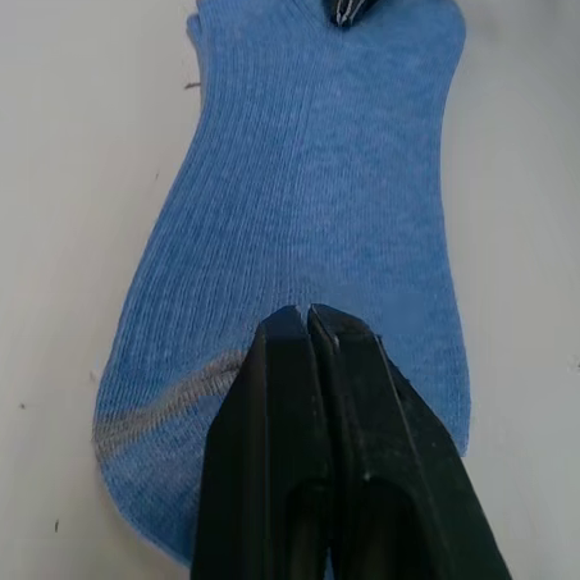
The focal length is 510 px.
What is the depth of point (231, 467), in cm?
6.2
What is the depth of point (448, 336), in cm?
11.5
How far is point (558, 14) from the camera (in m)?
0.222
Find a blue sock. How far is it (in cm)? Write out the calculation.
Position in the image: (304, 201)
Endpoints: (140, 265), (447, 261)
Size in pixels = sqrt((447 - 140)**2 + (265 - 261)**2) = 307 px
Actual size ~ 7.4 cm
Distance from the camera = focal length * actual size / size in pixels = 510 * 7.4 / 307 = 12.3 cm
